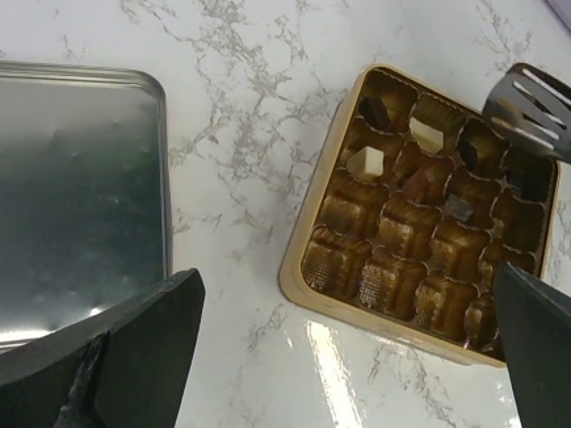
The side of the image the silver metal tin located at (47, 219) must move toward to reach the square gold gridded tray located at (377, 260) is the right.
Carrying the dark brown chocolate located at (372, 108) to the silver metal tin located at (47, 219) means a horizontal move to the left in the frame.
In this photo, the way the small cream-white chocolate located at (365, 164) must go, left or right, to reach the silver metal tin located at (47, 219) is left.
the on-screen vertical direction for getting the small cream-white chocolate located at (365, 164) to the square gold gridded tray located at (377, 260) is down
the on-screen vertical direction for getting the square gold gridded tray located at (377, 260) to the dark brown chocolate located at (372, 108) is up
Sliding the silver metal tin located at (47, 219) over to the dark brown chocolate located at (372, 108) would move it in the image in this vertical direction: up.
